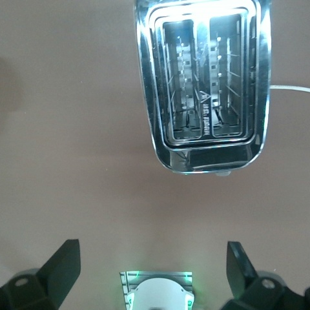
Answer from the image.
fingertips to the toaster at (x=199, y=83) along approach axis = 0.15m.
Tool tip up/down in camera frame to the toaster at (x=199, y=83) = Up.
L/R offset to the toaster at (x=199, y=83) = 0.04m right.
